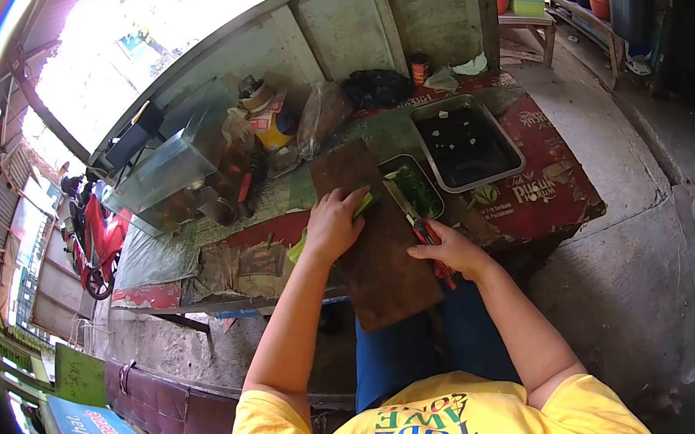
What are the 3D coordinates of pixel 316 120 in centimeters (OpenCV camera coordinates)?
(-9.2, -27.4, 72.9)

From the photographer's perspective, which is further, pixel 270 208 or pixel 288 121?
pixel 288 121

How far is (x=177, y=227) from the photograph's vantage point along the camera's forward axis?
86.9 cm

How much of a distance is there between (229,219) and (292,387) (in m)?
0.558

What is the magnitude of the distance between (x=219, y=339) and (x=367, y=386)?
1268 millimetres

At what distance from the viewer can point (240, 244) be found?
72.4cm

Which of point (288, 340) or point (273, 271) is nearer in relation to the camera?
point (288, 340)

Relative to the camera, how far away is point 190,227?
0.840 meters

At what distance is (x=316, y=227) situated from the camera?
45.4 cm

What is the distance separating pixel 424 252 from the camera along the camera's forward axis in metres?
0.434

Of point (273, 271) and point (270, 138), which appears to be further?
point (270, 138)

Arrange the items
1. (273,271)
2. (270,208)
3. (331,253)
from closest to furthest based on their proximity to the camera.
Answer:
(331,253) → (273,271) → (270,208)

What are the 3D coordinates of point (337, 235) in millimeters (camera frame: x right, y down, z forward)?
(-17, 29, 438)

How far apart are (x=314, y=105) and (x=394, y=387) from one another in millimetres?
752

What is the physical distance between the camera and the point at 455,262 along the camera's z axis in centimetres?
40.5

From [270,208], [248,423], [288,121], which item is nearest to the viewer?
[248,423]

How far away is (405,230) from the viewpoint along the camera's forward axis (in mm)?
485

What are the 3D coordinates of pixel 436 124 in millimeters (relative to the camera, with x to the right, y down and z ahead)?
(240, -254, 676)

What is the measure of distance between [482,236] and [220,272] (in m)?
0.682

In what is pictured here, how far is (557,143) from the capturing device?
0.503m

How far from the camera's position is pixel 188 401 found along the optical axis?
0.772 m

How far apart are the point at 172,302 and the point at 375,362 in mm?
672

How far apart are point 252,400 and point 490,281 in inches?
15.31
